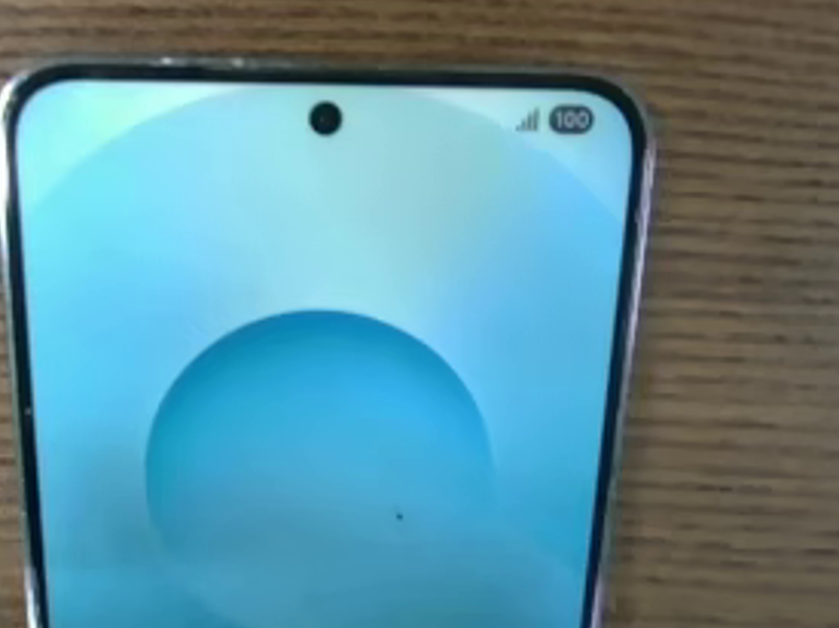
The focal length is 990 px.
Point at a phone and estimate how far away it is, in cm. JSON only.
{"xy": [324, 245], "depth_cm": 11.0}
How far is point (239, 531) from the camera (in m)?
0.12
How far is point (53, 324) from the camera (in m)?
0.11
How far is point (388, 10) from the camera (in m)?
0.11
